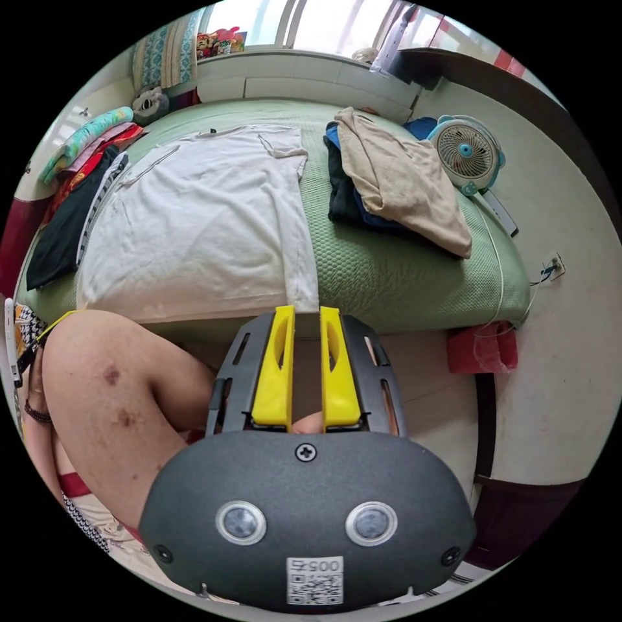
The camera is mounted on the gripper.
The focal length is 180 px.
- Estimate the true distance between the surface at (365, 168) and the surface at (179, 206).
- 346 millimeters
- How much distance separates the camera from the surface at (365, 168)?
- 230 millimeters
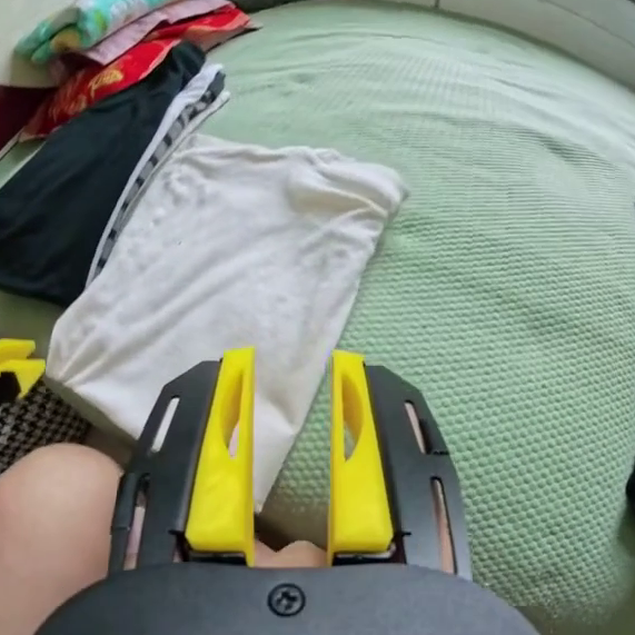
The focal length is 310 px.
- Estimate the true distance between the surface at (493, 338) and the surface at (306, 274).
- 175 millimeters
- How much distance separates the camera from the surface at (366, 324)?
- 259 millimeters
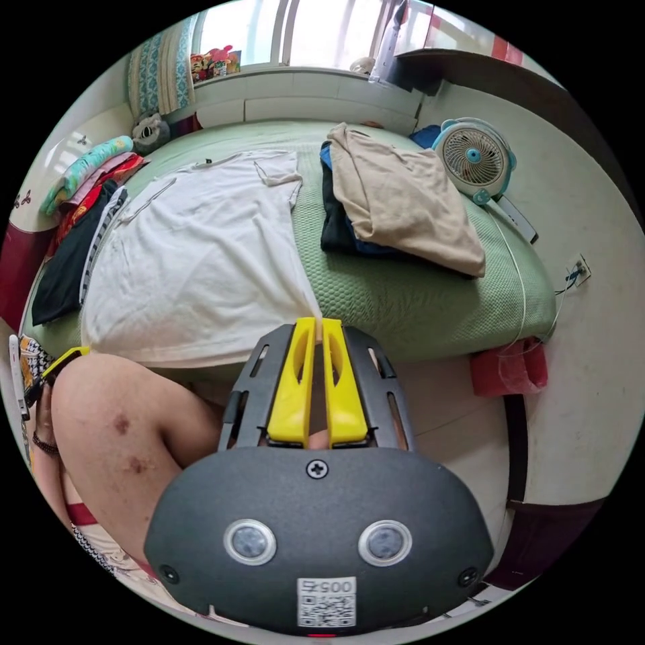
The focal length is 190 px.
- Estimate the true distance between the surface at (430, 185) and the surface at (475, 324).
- 303 millimeters
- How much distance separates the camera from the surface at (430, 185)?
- 292 millimeters
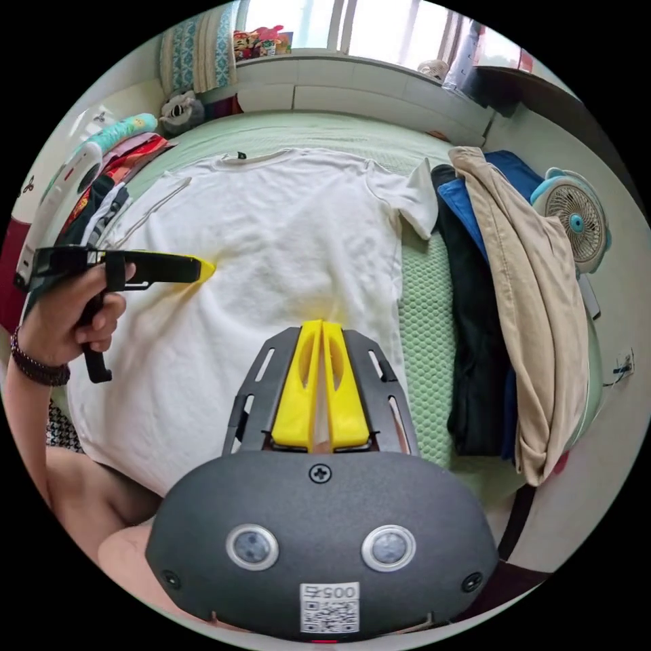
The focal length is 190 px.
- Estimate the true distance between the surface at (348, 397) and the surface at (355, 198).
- 299 millimeters
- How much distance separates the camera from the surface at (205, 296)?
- 181 millimeters
